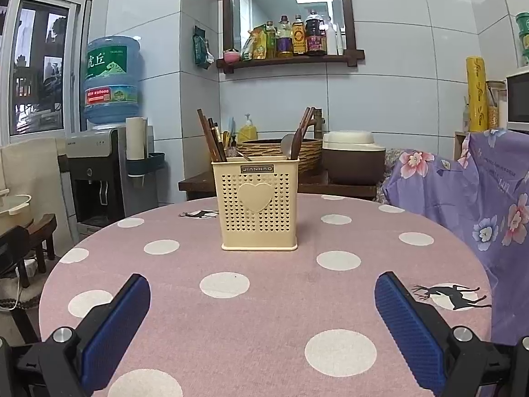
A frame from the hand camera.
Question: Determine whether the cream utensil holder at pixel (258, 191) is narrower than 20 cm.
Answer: yep

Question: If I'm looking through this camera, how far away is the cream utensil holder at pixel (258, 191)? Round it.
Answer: 18 in

